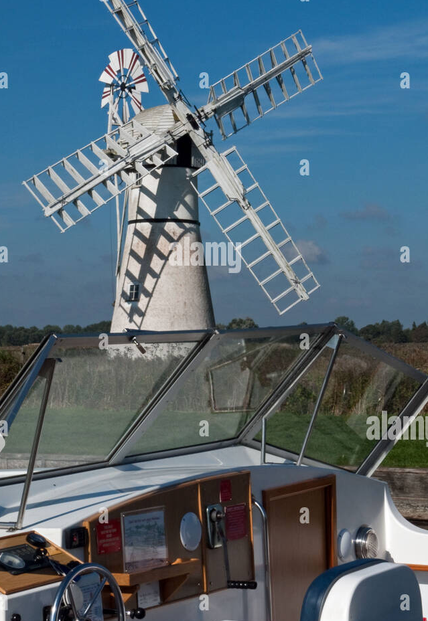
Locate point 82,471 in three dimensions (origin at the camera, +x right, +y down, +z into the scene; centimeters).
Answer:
(-66, 81, 467)

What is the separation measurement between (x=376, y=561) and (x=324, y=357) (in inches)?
67.3

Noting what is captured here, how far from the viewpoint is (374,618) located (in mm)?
3313

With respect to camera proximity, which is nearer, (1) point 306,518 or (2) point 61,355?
(2) point 61,355

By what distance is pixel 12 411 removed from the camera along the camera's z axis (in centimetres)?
343

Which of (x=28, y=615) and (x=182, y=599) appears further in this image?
(x=182, y=599)

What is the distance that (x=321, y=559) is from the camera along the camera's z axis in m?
5.11

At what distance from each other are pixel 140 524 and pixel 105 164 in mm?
16967

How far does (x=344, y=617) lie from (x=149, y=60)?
19.9 m

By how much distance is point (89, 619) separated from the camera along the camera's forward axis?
139 inches

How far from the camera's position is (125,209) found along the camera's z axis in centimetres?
2150

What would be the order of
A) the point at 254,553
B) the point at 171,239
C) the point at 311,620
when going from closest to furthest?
the point at 311,620
the point at 254,553
the point at 171,239

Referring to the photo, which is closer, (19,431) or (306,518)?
(19,431)

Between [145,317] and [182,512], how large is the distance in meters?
16.6

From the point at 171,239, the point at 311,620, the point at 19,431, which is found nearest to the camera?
the point at 311,620

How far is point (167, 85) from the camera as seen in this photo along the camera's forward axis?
2149 cm

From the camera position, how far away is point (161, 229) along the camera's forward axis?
20.8 m

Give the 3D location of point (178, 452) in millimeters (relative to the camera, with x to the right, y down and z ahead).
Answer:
(-196, 781, 5122)

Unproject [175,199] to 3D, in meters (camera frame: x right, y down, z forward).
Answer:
(-0.88, -2.50, 20.76)

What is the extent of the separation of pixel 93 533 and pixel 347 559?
6.04ft

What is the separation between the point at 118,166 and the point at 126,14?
4.01m

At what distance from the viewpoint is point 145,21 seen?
71.6 ft

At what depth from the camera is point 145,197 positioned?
2093 cm
